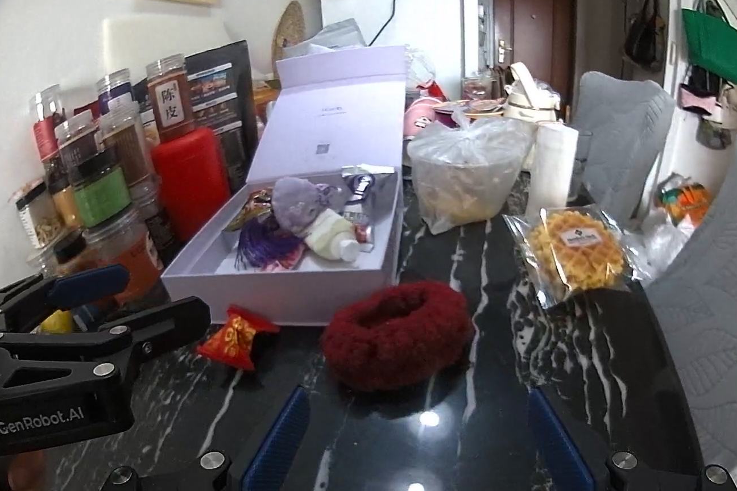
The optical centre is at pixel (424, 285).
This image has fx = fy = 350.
<question>How is the round golden waffle positioned relative to the camera? Give its x, y, z in m, where the axes are x forward, y left, z up.</question>
<answer>(0.288, -0.141, 0.034)</answer>
<question>What is the 3D position of the dark red scrunchie relative to the camera, given as x, y, z in m with axes x forward, y left, z up?</question>
<answer>(0.224, 0.014, -0.027)</answer>
